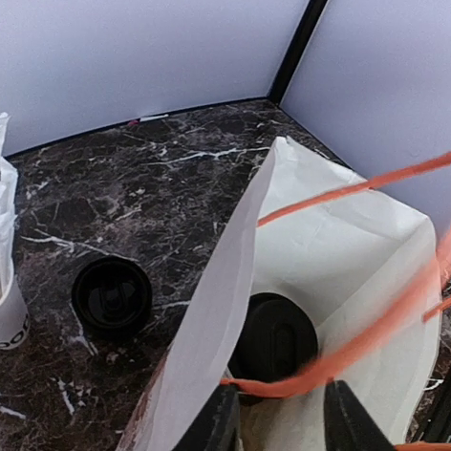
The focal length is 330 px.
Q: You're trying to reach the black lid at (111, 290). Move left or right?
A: left
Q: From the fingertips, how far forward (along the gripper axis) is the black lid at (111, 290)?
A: ~20.7 cm
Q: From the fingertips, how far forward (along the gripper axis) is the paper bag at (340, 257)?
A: ~13.3 cm
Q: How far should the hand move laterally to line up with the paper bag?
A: 4.3 cm right
